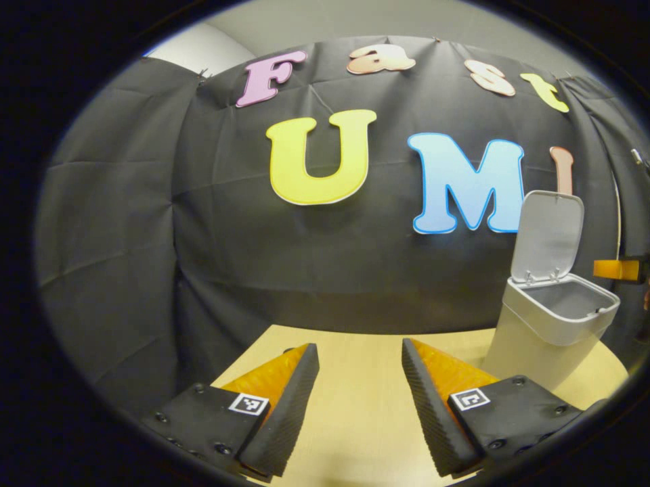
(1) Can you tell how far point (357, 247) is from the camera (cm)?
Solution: 61.9cm
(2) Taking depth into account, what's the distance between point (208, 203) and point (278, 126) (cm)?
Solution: 39.7cm
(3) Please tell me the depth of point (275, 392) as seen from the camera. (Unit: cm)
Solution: 7.8cm
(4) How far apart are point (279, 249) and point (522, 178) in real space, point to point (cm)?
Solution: 85.5cm
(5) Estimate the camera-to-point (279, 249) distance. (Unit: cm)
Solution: 67.5cm
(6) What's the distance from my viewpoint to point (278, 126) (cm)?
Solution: 62.5cm
